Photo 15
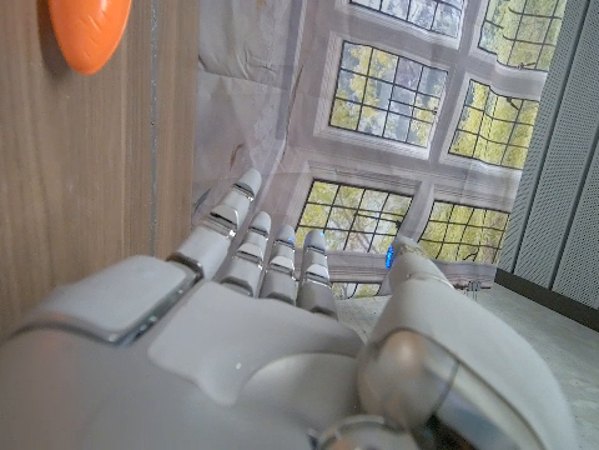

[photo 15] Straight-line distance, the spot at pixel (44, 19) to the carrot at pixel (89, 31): 25 mm.
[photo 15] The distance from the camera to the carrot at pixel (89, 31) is 164 mm.
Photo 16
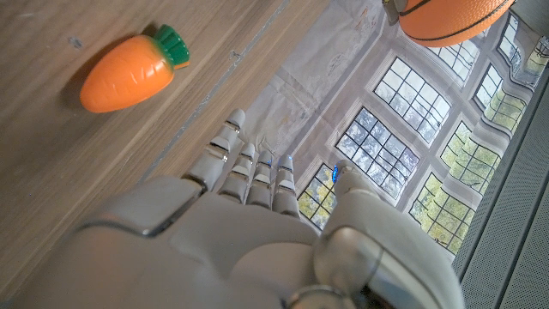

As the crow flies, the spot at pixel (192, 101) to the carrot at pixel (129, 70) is 158 mm.
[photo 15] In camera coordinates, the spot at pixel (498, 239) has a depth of 835 mm.
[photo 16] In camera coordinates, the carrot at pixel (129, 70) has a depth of 147 mm.
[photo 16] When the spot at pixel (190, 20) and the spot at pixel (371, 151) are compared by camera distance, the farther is the spot at pixel (371, 151).
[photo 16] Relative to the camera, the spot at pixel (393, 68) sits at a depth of 675 mm.
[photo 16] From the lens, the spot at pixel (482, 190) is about 689 mm away.
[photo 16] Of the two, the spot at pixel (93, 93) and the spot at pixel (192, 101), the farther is the spot at pixel (192, 101).
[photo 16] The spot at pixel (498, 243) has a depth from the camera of 1126 mm.
